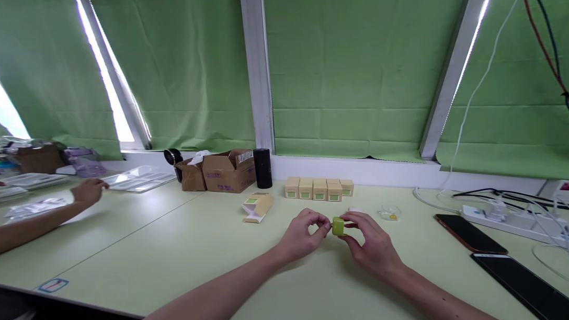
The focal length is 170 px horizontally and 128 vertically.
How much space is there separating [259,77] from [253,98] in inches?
4.47

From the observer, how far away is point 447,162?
0.614 meters

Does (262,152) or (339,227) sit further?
(262,152)

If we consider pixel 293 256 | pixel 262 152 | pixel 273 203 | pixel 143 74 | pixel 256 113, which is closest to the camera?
pixel 293 256

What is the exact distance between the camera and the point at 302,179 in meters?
0.683

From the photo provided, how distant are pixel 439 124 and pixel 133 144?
5.459 ft

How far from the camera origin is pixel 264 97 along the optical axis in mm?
758

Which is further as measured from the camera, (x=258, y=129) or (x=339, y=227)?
(x=258, y=129)

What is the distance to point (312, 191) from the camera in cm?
60.5

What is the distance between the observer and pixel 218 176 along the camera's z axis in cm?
69.5

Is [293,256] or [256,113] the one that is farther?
[256,113]

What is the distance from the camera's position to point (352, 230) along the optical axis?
350 millimetres

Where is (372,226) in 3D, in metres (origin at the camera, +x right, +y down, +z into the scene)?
(0.161, 0.162, 0.292)

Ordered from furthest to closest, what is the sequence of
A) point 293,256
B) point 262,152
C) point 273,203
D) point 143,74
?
point 143,74, point 262,152, point 273,203, point 293,256

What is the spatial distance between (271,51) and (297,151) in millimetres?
584

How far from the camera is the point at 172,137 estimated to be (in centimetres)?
106.0

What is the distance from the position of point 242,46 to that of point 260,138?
49.4 centimetres

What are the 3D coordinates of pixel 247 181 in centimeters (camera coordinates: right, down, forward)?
(-15.7, 12.5, 75.5)

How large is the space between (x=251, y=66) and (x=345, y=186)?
75.6cm

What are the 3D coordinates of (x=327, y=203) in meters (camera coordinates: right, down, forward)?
(0.151, 0.202, 0.572)

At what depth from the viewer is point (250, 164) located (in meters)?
0.769

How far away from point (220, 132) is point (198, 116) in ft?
0.485

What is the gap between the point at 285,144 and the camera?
0.853m
